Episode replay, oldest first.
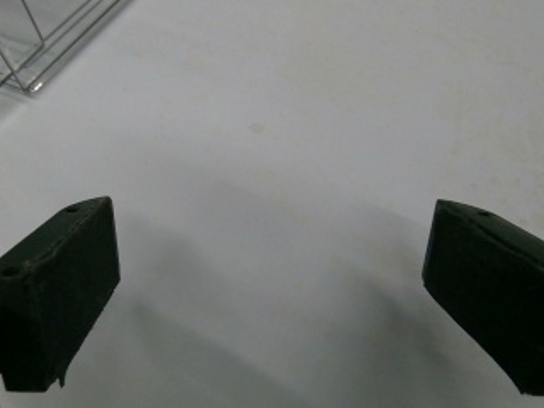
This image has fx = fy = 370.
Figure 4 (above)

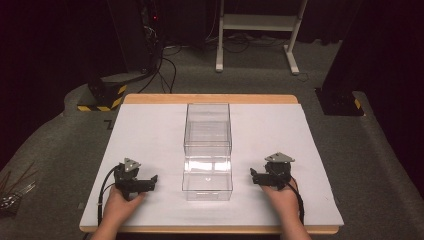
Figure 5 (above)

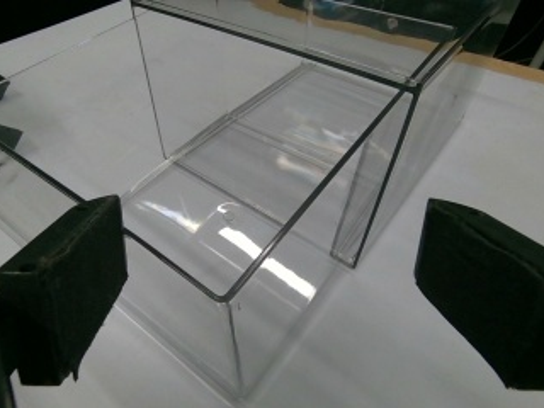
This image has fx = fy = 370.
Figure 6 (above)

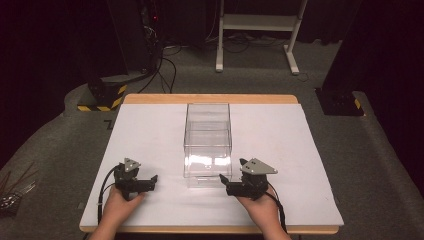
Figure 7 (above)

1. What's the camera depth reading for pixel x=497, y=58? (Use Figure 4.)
About 0.177 m.
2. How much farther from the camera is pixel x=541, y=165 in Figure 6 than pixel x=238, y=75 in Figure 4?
0.125 m.
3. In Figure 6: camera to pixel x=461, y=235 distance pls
About 0.083 m.
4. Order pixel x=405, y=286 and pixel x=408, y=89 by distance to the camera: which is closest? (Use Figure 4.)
Pixel x=405, y=286.
